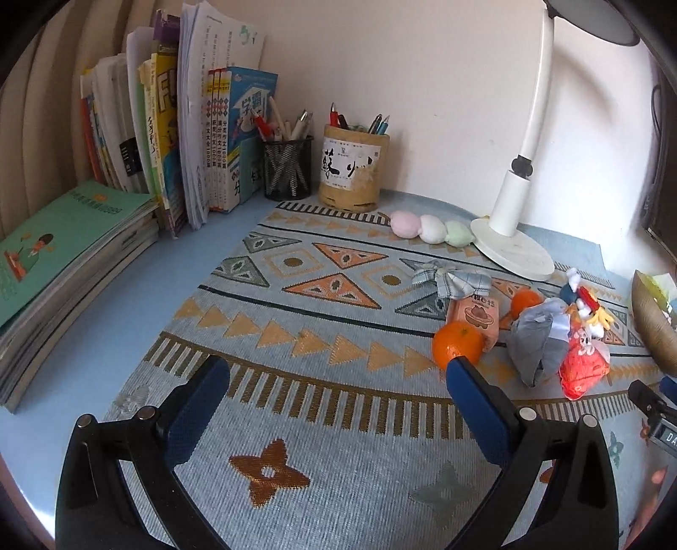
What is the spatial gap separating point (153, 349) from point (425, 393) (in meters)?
0.196

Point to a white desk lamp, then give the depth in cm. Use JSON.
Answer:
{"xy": [512, 250], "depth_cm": 30.7}

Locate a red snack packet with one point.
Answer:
(582,368)

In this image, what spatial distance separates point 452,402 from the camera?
14.9 centimetres

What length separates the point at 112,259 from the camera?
20.3 centimetres

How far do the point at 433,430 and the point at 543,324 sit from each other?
0.113m

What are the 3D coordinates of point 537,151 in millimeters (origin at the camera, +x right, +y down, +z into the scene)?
(357, -234, 311)

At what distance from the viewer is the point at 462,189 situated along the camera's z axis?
392 millimetres

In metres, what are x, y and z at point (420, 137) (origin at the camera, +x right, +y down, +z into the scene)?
(0.136, -0.235, 0.355)

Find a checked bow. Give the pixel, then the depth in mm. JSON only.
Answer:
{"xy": [453, 281], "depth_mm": 210}

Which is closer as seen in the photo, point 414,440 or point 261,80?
point 414,440

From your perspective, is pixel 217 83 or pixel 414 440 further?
pixel 217 83

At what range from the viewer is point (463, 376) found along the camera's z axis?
9.0cm

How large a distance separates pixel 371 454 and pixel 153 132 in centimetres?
34.3

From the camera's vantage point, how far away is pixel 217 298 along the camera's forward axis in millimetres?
206

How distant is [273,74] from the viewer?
297 millimetres

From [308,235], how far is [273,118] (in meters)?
0.219

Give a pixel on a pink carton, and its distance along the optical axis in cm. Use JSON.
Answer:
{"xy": [478, 315], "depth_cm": 19.0}

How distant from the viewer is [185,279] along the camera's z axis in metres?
0.221

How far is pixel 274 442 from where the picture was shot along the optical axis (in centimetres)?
12.3

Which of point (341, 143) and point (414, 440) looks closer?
point (414, 440)
